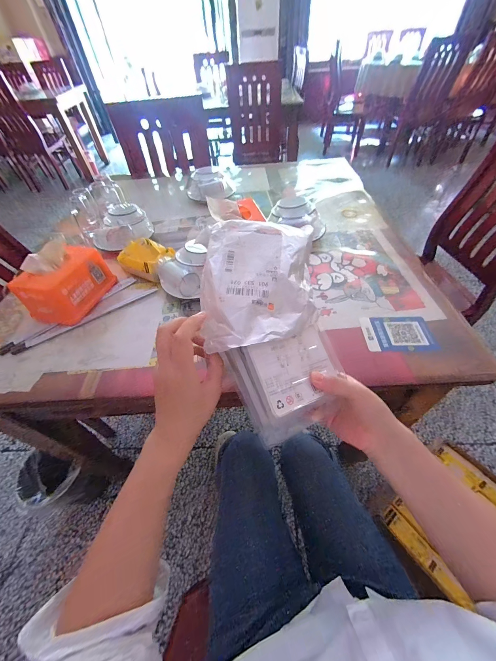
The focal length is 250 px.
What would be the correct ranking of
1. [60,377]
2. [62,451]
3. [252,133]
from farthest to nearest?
1. [252,133]
2. [62,451]
3. [60,377]

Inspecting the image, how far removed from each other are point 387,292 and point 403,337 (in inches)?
4.74

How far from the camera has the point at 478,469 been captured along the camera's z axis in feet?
2.417

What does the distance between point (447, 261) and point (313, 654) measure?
130.3cm

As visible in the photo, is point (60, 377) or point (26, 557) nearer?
point (60, 377)

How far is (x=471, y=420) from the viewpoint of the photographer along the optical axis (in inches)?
42.83

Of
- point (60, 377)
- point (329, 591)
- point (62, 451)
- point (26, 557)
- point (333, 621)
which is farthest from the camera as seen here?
point (26, 557)

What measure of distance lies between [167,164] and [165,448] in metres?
1.156

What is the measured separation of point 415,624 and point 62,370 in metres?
0.566

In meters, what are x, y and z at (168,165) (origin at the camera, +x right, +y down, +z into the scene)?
(-0.330, -0.690, 1.057)

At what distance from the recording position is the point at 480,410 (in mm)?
1111

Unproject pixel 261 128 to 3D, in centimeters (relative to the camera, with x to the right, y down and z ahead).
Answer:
(9.4, -140.1, 175.6)

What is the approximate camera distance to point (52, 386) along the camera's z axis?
0.425m

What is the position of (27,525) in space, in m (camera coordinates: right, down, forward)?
(-0.764, 0.675, 0.877)

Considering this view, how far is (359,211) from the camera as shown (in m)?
0.744

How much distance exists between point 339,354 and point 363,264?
26.0 centimetres

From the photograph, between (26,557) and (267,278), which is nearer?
(267,278)

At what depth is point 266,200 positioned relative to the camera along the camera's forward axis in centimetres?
82.7

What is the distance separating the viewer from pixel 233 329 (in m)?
0.286

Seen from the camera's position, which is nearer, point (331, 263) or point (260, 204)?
point (331, 263)

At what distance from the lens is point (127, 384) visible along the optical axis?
431mm

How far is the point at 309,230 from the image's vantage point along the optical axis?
364 millimetres

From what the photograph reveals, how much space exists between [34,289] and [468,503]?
72.8cm
